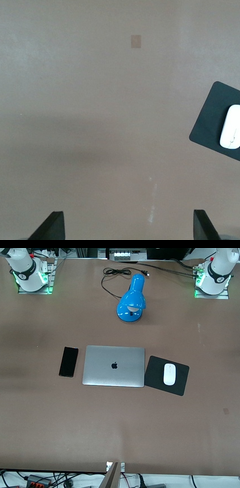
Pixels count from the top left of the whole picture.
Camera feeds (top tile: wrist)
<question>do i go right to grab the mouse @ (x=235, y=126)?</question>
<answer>yes</answer>
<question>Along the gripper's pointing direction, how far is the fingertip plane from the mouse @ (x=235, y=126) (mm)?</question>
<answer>372</answer>
